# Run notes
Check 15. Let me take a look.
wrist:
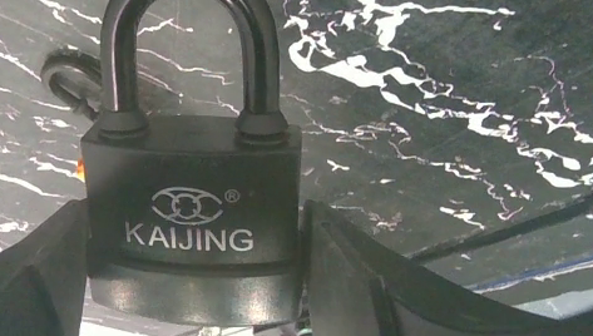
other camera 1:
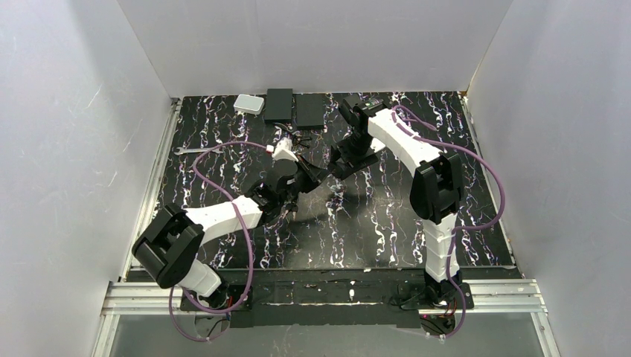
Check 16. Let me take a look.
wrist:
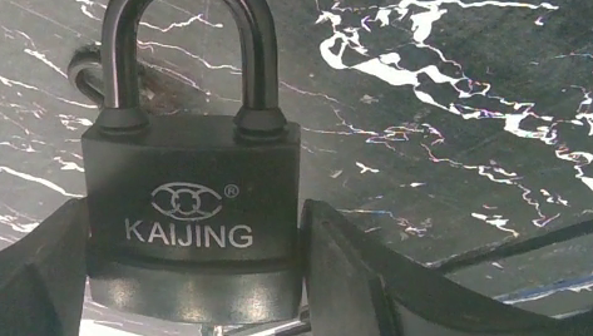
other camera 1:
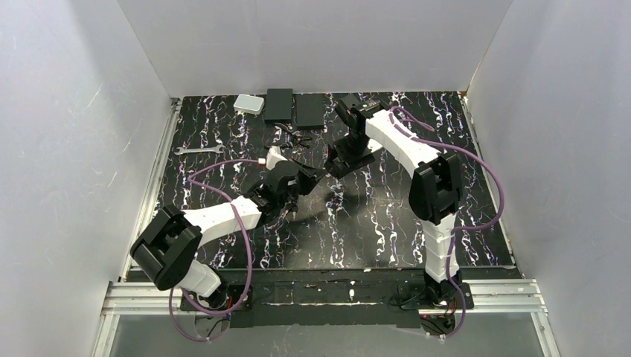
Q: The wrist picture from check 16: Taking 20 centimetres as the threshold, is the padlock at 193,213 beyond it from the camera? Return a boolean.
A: False
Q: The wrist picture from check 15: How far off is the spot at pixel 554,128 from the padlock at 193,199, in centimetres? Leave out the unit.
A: 23.2
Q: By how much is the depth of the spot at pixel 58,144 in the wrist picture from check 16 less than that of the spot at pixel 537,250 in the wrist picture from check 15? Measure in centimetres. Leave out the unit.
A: 12.3
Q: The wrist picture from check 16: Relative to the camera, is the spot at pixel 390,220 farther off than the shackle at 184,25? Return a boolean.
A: True
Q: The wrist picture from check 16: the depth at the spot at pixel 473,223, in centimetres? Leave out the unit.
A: 38.2
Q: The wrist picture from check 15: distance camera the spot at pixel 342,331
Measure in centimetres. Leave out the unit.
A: 10.5
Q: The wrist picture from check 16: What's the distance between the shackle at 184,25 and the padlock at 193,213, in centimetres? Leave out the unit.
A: 13.0
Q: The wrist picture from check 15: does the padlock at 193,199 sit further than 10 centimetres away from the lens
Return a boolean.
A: True
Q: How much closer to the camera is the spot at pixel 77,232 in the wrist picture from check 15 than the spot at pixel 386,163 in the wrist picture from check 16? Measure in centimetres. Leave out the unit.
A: 20.4
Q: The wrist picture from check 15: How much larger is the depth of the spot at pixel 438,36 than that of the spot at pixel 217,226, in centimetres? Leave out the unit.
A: 11.1
